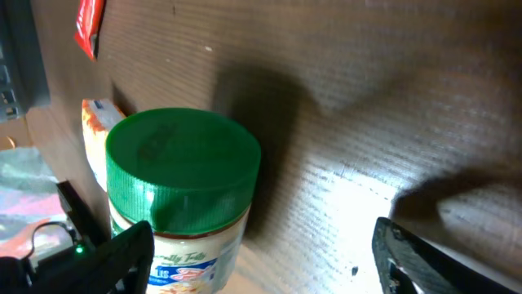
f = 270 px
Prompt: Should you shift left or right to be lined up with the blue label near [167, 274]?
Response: It's left for the blue label near [167, 274].

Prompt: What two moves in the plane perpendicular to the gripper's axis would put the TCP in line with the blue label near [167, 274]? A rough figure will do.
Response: Move the gripper 1 in to the left and 1 in down.

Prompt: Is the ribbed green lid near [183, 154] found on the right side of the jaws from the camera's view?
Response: nope

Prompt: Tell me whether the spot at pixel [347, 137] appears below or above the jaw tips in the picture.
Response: In the picture, the spot at pixel [347, 137] is above the jaw tips.

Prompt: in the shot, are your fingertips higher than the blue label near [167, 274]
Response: Yep.

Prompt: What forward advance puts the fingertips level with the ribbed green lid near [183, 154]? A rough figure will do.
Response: Around 1 in to go.

